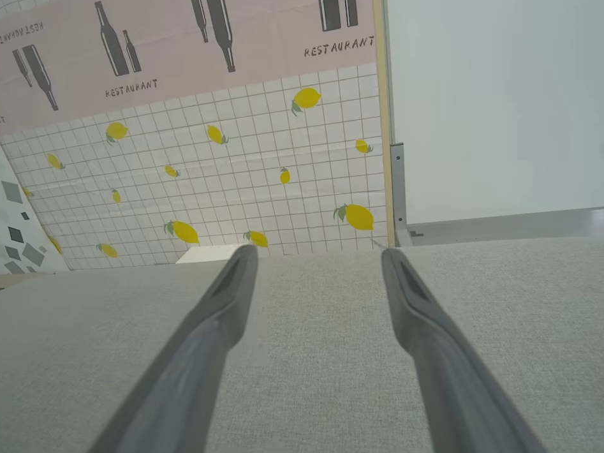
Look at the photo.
Which is nearest the camera out of the spot at (577, 108) and the spot at (265, 433)? Reply in plain English.
The nearer one is the spot at (265, 433).
What's the straight distance from the spot at (577, 108) over to the spot at (243, 158)? Round it. Reply in plain English.
Somewhere around 0.99 meters.
how far away is the spot at (534, 145) from the camera in this shot
Round it. Reply in plain English.
Around 0.94 meters.
what depth is the spot at (319, 300) at
Round it. Reply in plain English.
The depth is 0.36 meters.
Given 2 meters, is the spot at (343, 107) nearer the camera than that? True or false?
true
So how far away from us is the spot at (243, 158) in this picture? Round it. Reply in plain English.
About 0.94 meters from the camera.
